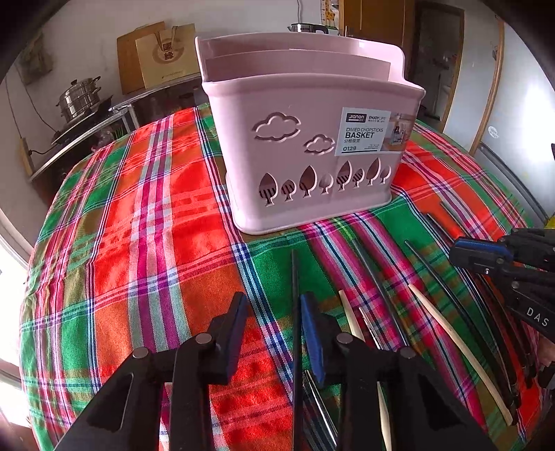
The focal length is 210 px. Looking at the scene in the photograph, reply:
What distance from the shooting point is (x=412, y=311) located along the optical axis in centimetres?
11.4

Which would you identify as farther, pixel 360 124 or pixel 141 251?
pixel 141 251

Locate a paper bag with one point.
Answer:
[167,52]

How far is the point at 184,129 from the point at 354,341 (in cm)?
35.9

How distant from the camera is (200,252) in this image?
0.145 meters

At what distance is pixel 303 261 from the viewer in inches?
5.54

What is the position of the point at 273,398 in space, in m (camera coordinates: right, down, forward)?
(-0.001, 0.084, 0.093)

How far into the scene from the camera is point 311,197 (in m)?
0.150

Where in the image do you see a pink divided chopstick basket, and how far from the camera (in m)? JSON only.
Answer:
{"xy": [305, 139], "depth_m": 0.110}

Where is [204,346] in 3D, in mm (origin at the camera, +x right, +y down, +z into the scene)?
(-27, 40, 72)

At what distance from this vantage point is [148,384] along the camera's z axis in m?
0.051

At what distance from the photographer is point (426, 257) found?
0.453 ft

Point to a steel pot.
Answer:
[80, 97]

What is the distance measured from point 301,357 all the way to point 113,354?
0.125 metres

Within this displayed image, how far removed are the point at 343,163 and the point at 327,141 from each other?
0.93 inches

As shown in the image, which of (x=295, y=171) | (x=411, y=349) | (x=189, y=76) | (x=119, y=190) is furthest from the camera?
(x=189, y=76)

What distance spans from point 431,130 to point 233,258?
0.439 m

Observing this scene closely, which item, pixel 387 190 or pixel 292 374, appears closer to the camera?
pixel 292 374

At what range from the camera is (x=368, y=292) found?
0.413 feet

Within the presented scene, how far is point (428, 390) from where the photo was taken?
0.044m

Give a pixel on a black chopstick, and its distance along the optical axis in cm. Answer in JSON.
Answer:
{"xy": [295, 295], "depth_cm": 12.4}
